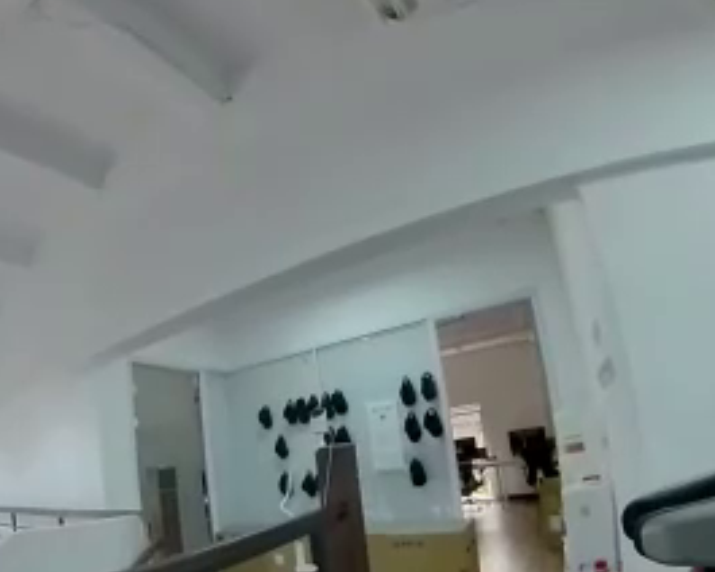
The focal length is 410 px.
does the surface at 335,427 sit further than 9 meters away from the lens
Answer yes or no.
Answer:
no
does the surface at 495,273 sit further than 8 meters away from the lens
Answer yes or no.
Answer:
no
does the surface at 592,411 sit further than 3 meters away from the lens
Answer yes or no.
Answer:
no
does the surface at 640,103 sit further than 0.6 meters away from the lens
Answer yes or no.
Answer:
yes
does the surface at 527,276 sit further than 2 meters away from the lens
Answer yes or no.
Answer:
yes
does the surface at 31,254 sit further than 1 meter away from the lens
Answer yes or no.
Answer:
yes
Range to the surface at 670,470 (m)?
Answer:
1.08
